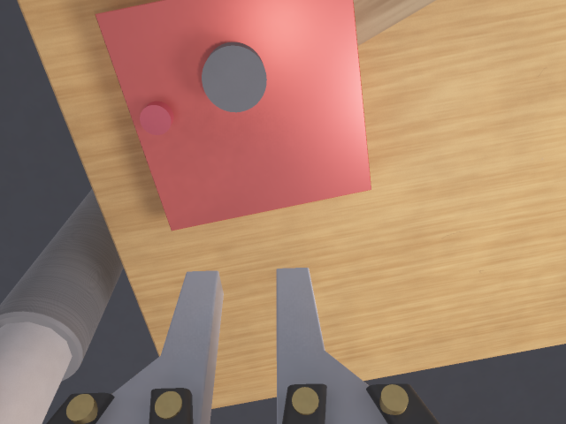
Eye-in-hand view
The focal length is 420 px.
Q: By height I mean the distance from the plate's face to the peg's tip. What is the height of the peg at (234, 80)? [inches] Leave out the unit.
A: 1
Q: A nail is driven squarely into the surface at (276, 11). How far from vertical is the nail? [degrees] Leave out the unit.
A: 0
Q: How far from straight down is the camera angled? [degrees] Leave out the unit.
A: 27
